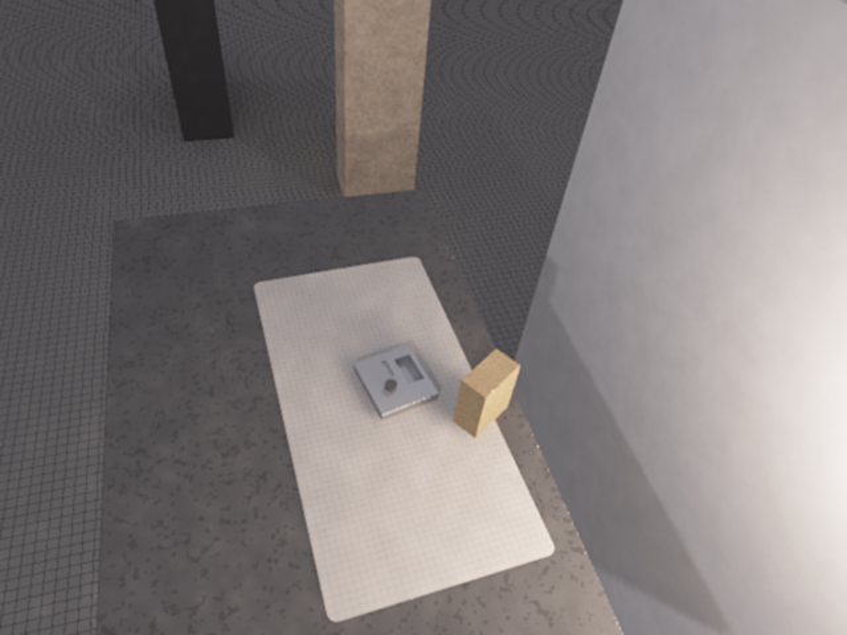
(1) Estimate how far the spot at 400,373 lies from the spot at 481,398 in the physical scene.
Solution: 0.160 m
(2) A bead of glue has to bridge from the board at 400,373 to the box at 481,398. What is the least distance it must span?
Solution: 0.040 m
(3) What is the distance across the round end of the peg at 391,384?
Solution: 0.018 m
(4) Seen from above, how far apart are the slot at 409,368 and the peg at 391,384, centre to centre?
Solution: 0.044 m
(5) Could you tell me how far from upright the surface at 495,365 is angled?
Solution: 90 degrees
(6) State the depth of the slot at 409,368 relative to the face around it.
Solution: 0.013 m
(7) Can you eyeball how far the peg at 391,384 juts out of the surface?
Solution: 0.007 m
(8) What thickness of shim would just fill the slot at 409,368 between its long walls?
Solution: 0.026 m
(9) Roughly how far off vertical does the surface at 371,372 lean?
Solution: 90 degrees
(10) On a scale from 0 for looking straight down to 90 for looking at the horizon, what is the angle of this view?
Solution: 42 degrees
